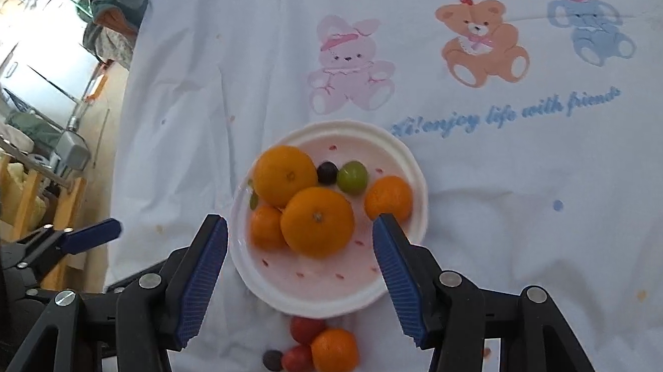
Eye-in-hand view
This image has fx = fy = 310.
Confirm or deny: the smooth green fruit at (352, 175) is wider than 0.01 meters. Yes
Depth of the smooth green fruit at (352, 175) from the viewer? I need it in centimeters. 28 centimeters
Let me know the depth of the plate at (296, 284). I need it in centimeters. 27 centimeters
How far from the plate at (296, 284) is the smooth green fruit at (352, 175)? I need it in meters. 0.11 meters
